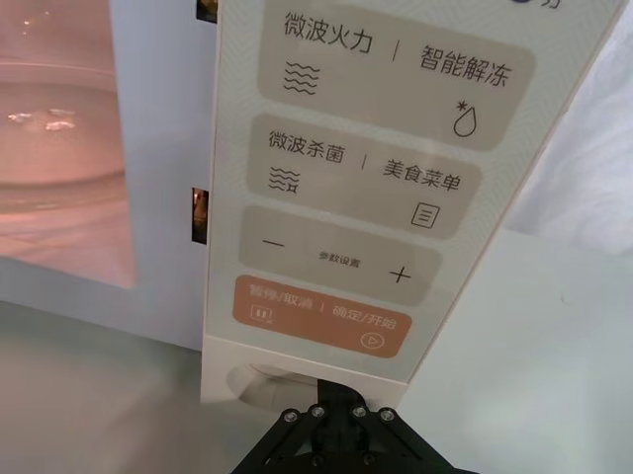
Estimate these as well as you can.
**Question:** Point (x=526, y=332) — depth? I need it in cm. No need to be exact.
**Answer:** Around 29 cm

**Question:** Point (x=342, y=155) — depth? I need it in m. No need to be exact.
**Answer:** Around 0.10 m

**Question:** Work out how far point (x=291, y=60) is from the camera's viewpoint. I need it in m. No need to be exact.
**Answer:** Around 0.09 m

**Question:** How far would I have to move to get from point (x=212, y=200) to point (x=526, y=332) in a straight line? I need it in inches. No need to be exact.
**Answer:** Around 10 in

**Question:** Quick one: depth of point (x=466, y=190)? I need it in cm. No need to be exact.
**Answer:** Around 10 cm

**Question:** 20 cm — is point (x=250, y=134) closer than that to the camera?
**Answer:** Yep

